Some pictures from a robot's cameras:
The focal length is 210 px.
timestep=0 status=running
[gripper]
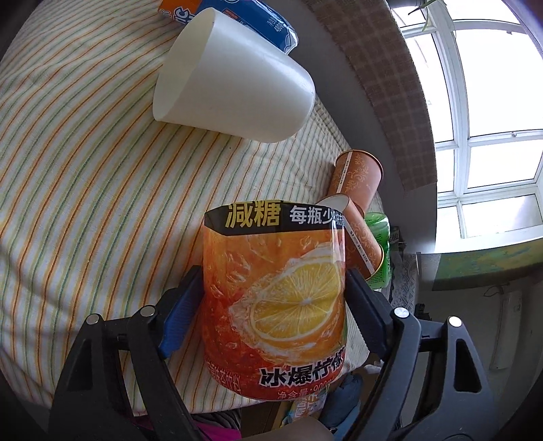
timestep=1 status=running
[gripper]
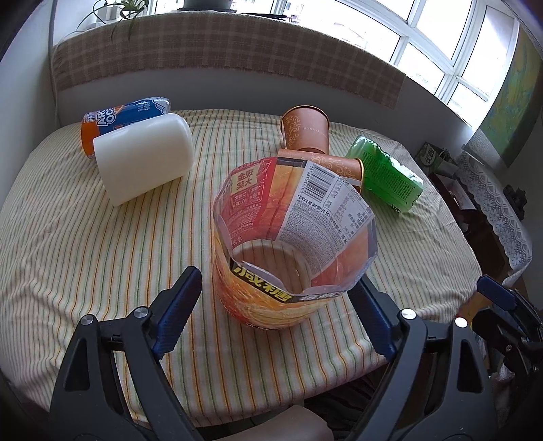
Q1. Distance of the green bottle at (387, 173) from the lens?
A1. roughly 0.242 m

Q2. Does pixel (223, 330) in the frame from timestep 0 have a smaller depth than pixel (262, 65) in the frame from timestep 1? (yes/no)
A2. yes

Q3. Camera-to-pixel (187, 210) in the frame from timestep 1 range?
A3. roughly 0.192 m

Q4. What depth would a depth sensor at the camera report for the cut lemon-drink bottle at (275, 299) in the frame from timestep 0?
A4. roughly 0.079 m

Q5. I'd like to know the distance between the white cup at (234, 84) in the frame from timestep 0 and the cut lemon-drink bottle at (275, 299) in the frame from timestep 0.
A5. roughly 0.095 m

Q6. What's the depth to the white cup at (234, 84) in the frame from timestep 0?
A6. roughly 0.081 m

